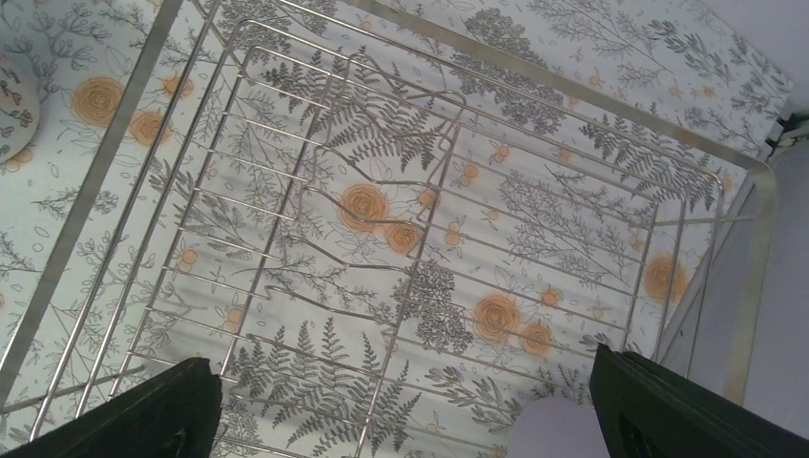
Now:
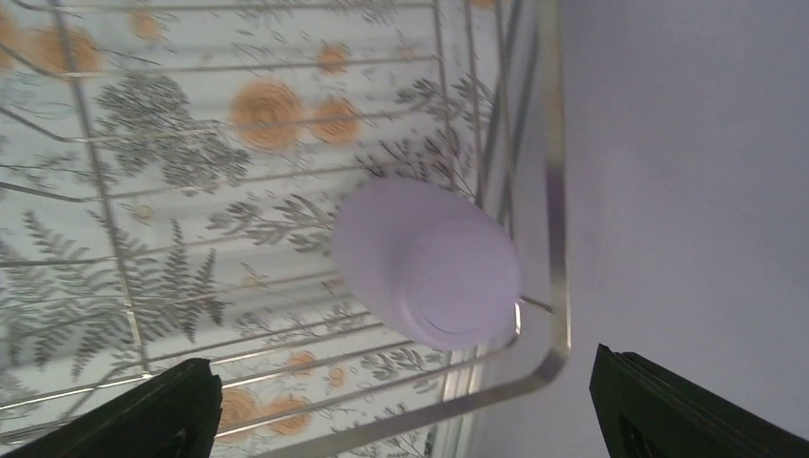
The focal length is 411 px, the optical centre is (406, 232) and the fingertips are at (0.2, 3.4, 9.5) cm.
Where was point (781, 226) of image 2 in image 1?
out of view
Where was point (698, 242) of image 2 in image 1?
out of view
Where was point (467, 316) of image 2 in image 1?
out of view
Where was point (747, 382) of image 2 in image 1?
out of view
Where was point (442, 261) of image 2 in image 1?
out of view
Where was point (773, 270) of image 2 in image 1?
out of view
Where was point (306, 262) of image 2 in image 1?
[475, 431]
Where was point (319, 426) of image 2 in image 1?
out of view
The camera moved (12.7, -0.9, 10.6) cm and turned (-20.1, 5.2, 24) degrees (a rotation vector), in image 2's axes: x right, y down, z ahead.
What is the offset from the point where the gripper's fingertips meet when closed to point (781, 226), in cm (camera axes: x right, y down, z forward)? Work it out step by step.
Same point in image 1: out of view, so can't triangulate
Estimated depth ≈ 17.0 cm
Right of the camera ≈ 15.7 cm
Down from the camera ≈ -0.3 cm
Offset = (right, down, depth) − fingertips = (15.7, -0.3, 17.0) − (0.2, 3.4, 9.5) = (15.5, -3.7, 7.5) cm
If I closed now, would that point be between the fingertips? no
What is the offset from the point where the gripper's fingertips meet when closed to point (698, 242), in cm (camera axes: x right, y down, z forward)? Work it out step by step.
Same point in image 1: out of view, so can't triangulate
Estimated depth ≈ 20.3 cm
Right of the camera ≈ 14.6 cm
Down from the camera ≈ 0.5 cm
Offset = (right, down, depth) − fingertips = (14.6, 0.5, 20.3) − (0.2, 3.4, 9.5) = (14.4, -2.9, 10.8) cm
If I closed now, would that point be between the fingertips? no
